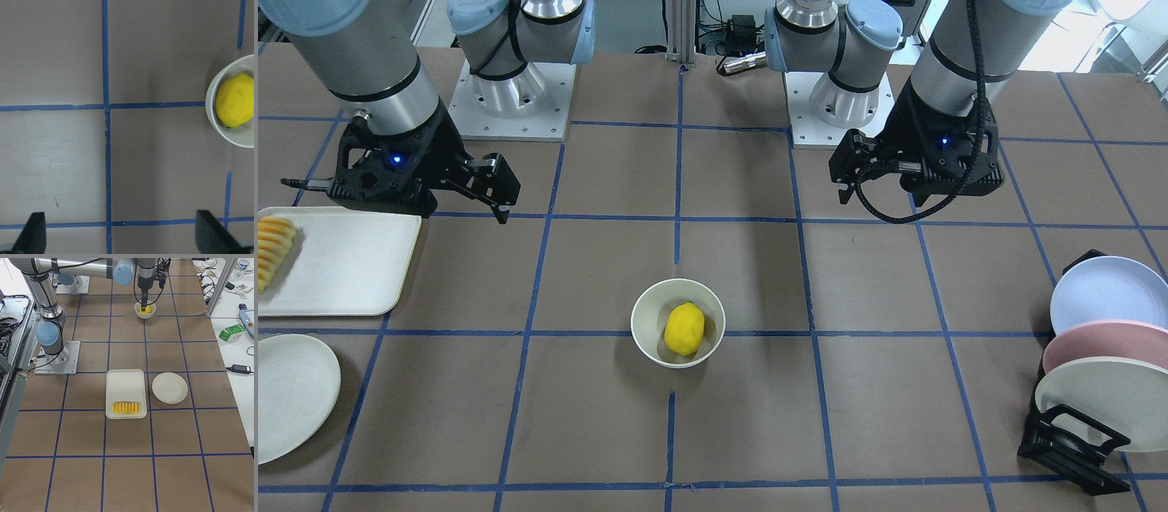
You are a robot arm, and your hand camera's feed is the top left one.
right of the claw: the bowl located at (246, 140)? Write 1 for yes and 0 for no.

1

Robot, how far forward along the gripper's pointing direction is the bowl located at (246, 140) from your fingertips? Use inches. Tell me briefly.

10.5 inches from the fingertips.

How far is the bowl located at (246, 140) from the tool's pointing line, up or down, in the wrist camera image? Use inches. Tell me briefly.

Looks like 0.2 inches up.

